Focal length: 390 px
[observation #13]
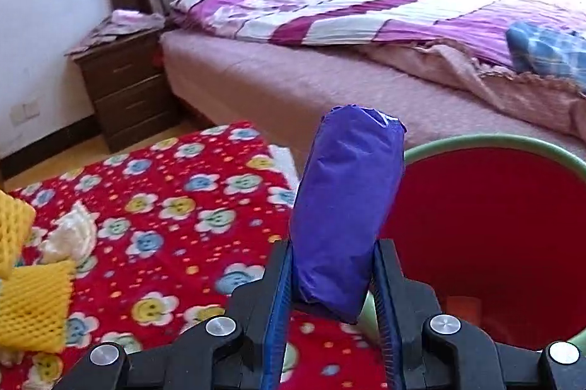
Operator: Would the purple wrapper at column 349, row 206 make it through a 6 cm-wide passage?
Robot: Yep.
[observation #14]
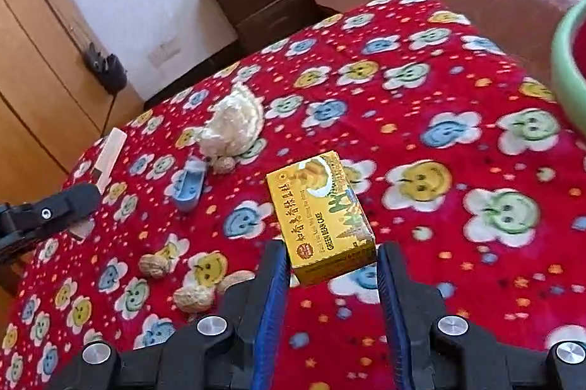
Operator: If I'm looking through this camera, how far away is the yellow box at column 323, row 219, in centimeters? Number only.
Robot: 12.1
